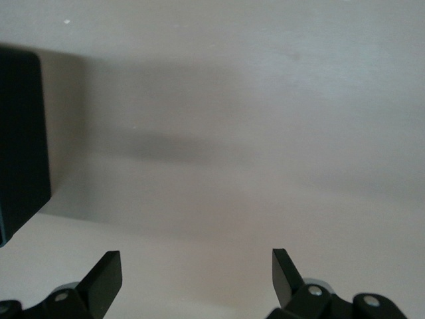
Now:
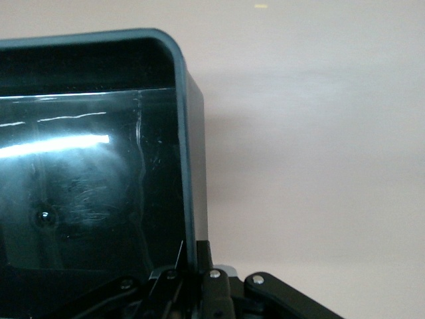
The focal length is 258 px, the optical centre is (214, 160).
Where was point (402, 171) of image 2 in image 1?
out of view
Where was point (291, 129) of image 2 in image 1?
out of view
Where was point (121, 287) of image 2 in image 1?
on the gripper
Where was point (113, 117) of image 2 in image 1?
out of view
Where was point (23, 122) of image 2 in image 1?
out of view
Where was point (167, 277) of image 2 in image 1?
on the gripper
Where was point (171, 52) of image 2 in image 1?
moved
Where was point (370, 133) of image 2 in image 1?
out of view
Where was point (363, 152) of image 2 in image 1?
out of view
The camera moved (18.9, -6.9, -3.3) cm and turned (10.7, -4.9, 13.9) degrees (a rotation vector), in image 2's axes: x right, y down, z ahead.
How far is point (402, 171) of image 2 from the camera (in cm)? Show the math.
Same point in image 1: out of view, so can't triangulate
Depth by eye ≈ 33.3 cm
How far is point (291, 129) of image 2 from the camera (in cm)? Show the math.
Same point in image 1: out of view, so can't triangulate
Depth by eye ≈ 33.5 cm
